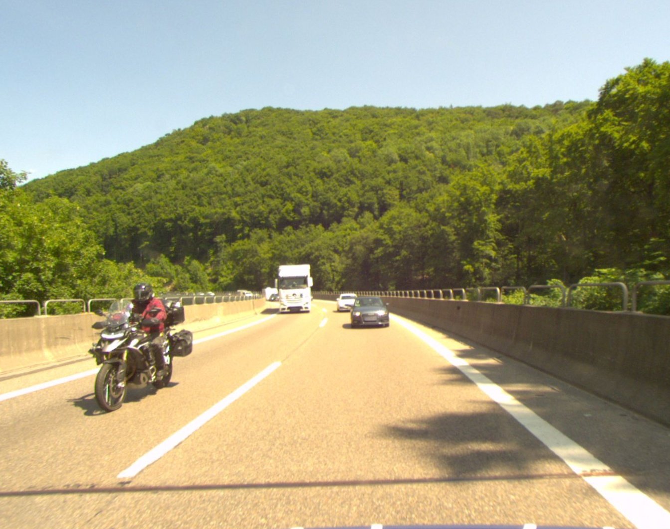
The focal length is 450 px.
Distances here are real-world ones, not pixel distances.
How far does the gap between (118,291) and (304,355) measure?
19.8 meters

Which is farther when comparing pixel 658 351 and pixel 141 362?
pixel 141 362

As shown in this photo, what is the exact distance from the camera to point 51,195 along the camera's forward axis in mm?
24361

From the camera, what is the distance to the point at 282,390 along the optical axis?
7.88 metres

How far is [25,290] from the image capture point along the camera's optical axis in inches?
697

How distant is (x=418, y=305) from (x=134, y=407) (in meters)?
18.4

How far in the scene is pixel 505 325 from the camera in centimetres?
1014

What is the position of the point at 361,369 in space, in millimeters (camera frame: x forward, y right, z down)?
(9653, 637, 2278)

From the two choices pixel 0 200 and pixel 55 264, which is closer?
pixel 0 200

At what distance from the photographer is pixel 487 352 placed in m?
10.6

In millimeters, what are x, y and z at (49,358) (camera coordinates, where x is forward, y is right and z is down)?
(11879, -6981, 2387)

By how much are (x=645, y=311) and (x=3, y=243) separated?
103 feet

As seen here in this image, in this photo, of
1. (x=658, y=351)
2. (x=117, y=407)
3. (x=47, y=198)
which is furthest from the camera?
(x=47, y=198)

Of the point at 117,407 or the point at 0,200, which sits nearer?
the point at 117,407

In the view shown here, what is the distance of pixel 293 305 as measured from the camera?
36.8m

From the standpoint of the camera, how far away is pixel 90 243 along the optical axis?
85.2ft

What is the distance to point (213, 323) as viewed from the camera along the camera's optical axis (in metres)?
25.1

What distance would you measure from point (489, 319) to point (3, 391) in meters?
10.7

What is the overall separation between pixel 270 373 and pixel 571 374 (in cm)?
586

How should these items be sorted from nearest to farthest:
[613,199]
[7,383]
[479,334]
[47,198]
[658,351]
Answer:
[658,351]
[7,383]
[479,334]
[47,198]
[613,199]

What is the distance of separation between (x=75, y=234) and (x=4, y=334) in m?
13.0

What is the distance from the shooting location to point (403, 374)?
27.1ft

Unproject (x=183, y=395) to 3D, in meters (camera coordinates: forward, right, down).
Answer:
(7.82, -2.49, 2.25)
